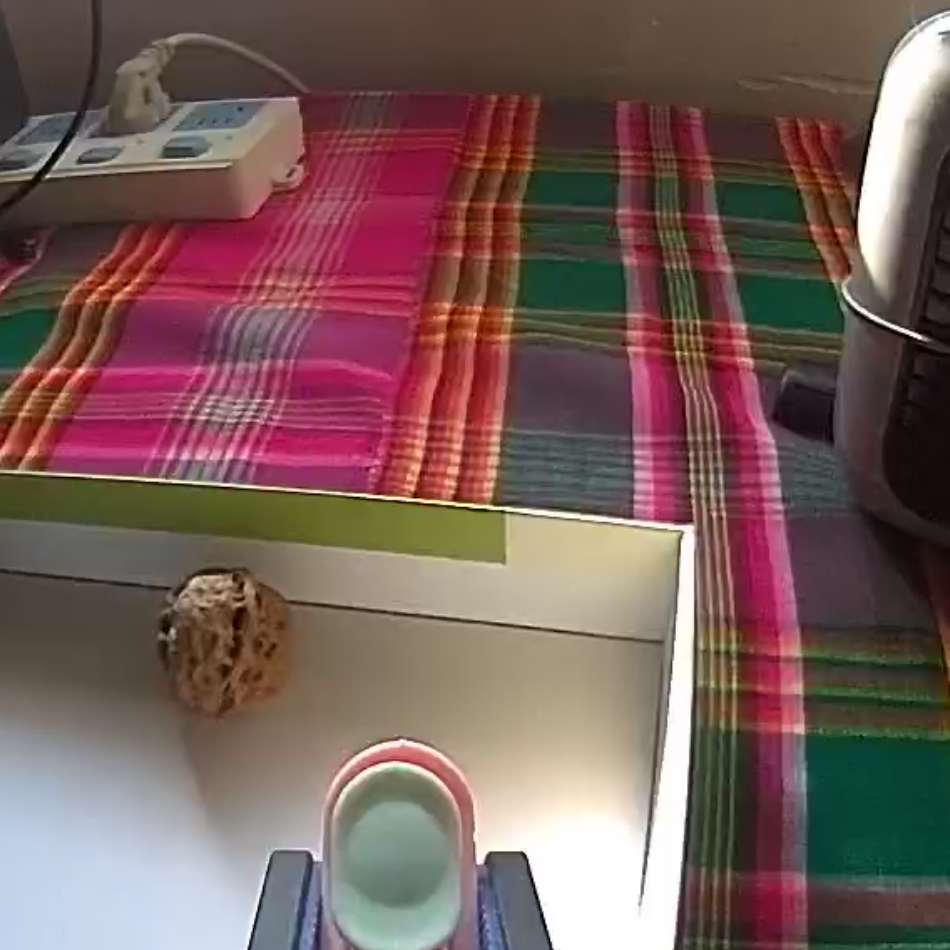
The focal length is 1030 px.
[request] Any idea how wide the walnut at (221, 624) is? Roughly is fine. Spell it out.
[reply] one inch
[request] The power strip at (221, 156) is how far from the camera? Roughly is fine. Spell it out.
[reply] fourteen inches
